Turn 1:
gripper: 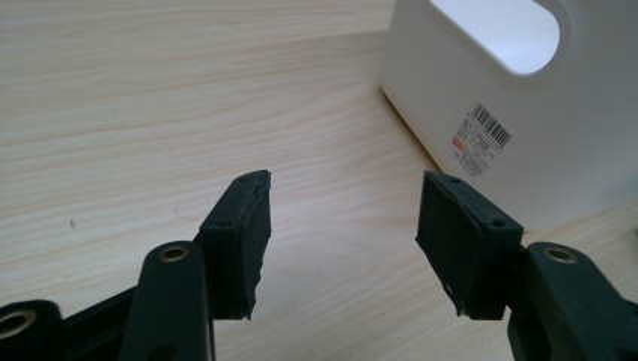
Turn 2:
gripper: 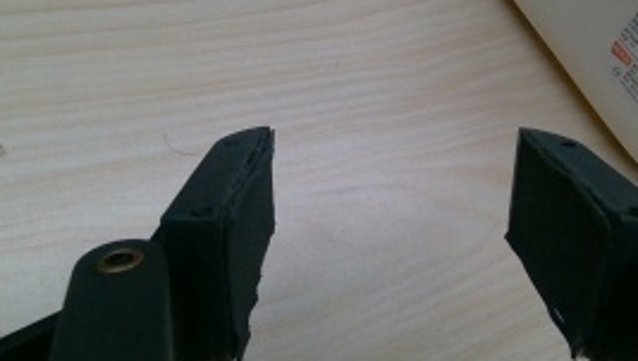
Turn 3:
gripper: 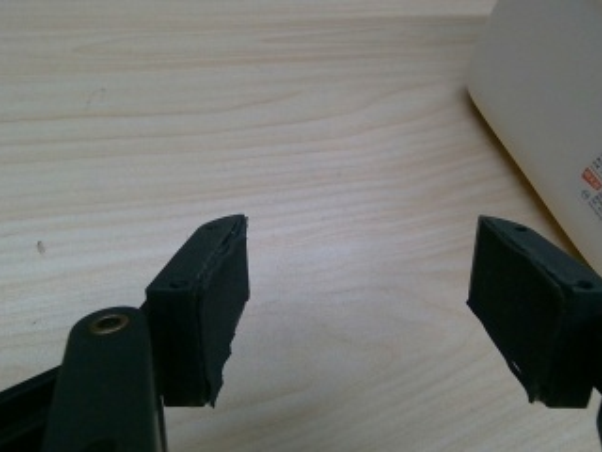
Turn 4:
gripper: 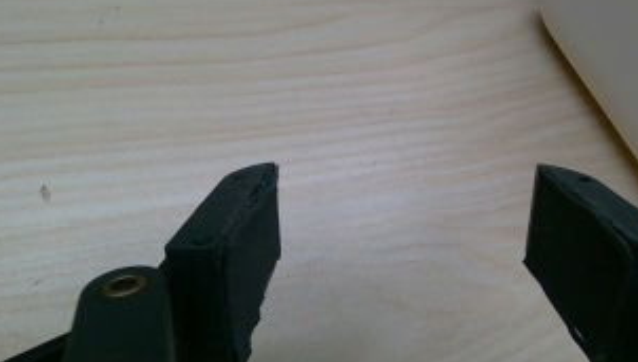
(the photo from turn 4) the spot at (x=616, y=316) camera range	6.8 cm
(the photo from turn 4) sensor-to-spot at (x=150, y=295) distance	6.8 cm
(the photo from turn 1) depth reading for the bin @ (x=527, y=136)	14.5 cm
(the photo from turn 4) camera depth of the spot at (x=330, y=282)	14.4 cm
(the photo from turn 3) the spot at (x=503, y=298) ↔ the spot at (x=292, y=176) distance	11.8 cm
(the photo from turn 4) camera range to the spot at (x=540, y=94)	19.7 cm
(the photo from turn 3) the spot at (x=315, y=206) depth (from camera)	18.0 cm
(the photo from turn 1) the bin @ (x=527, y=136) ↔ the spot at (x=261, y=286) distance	14.3 cm
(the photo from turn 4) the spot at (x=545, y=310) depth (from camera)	14.4 cm
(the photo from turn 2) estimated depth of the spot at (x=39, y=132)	18.1 cm
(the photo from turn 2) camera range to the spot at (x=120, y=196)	17.0 cm
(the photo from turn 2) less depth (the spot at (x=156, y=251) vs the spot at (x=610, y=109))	The spot at (x=156, y=251)
